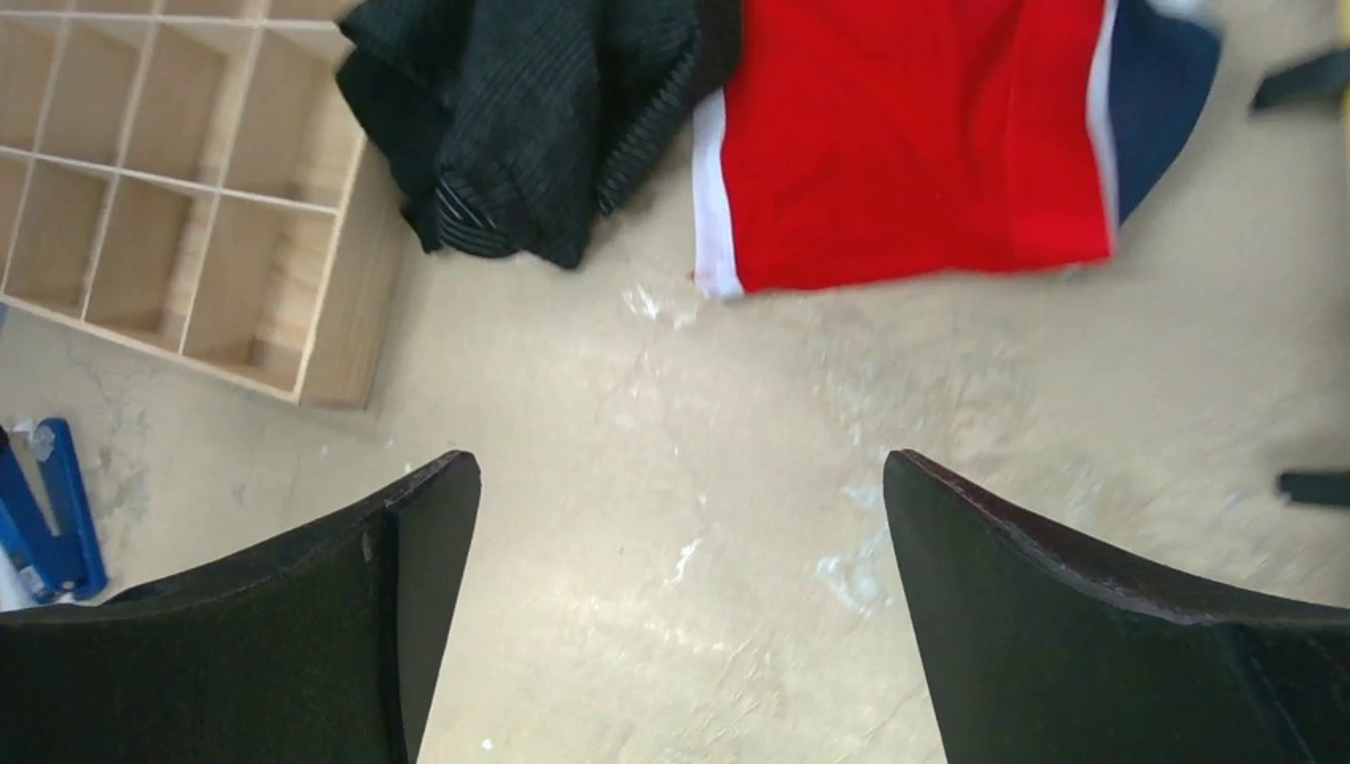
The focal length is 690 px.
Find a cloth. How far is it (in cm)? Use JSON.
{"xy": [944, 134], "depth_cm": 30.2}
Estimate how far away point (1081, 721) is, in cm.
7.6
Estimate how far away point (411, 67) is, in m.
0.380
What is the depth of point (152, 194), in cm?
49.1
